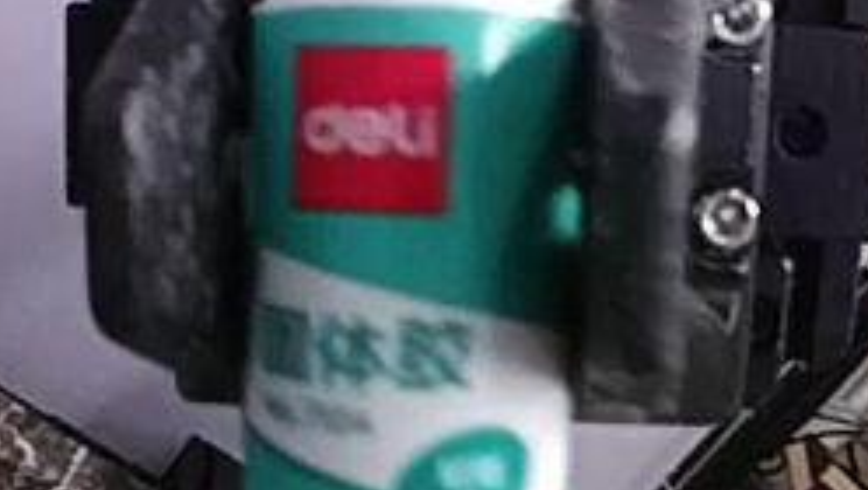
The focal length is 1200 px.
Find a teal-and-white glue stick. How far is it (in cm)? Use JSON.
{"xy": [411, 33], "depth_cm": 6.8}
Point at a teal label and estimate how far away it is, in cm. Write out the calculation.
Location: (411, 138)
Endpoints: (250, 394), (568, 403)
Apparent span = sqrt((568 - 250)**2 + (403 - 394)**2) = 318 px
Real span ~ 2.0 cm
Distance = focal length * real span / apparent span = 1200 * 2.0 / 318 = 7.5 cm
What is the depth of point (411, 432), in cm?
7.2
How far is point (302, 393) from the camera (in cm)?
7.3
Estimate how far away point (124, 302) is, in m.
0.071
